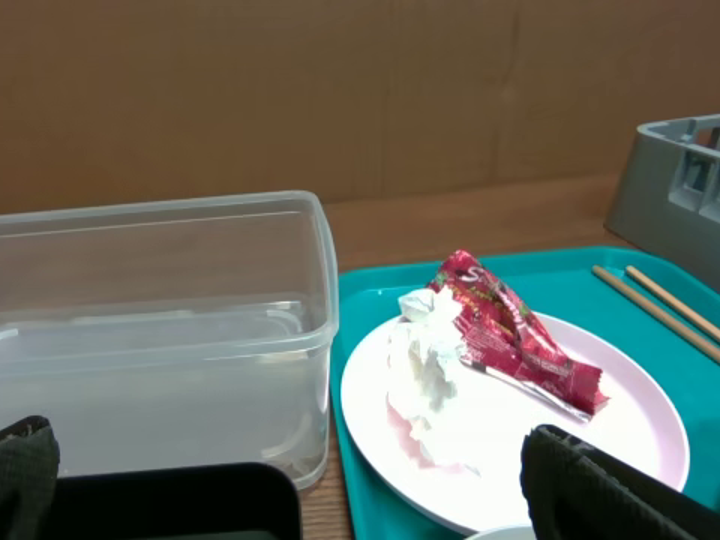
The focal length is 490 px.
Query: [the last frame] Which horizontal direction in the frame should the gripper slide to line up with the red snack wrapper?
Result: right
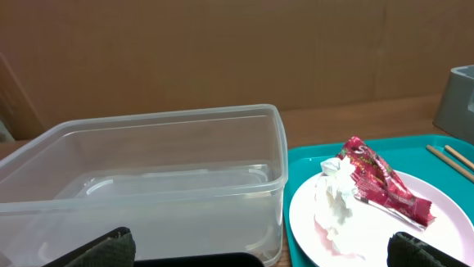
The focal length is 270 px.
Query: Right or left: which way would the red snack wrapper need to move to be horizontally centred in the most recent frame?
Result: left
